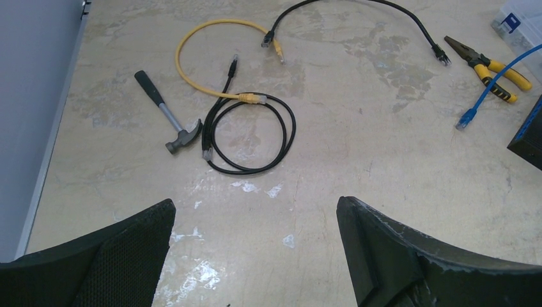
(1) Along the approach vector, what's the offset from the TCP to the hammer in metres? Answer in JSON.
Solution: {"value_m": 0.206}
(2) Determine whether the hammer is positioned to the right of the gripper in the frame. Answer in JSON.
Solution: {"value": false}
